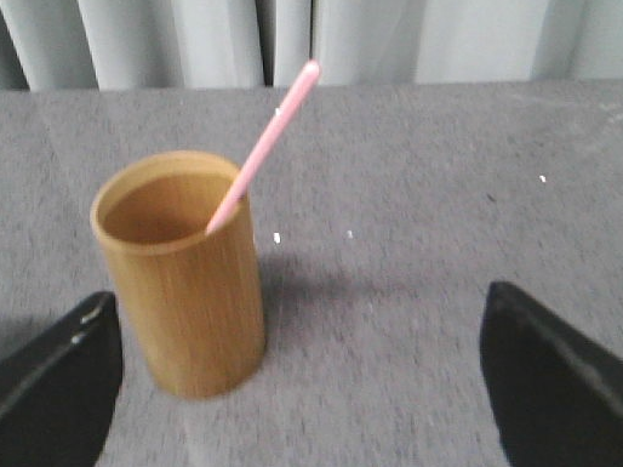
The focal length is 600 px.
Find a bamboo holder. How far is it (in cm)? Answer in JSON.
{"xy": [188, 284], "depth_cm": 30.0}
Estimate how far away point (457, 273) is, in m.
0.433
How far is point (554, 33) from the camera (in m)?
0.618
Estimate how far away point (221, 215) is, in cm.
30.4
